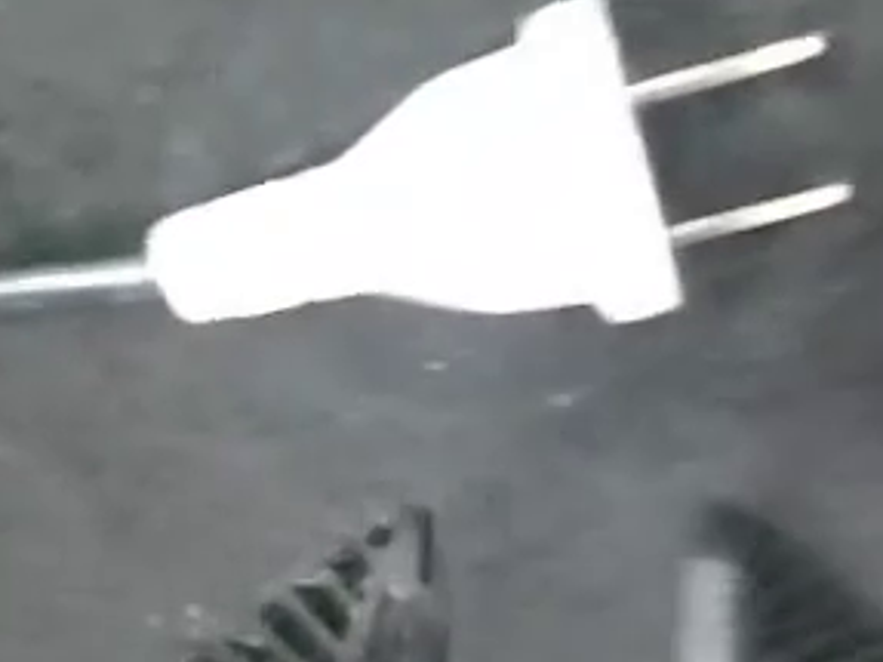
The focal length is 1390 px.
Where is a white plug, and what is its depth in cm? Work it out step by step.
Location: (503, 195)
Endpoints: (498, 50), (498, 312)
Apparent size = 312 - 50 = 262 px
Physical size ≈ 2.2 cm
Distance = focal length × physical size / apparent size = 1390 × 2.2 / 262 = 11.7 cm
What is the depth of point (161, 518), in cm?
13.8
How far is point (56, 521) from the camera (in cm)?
13.9
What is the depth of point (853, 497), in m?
0.13
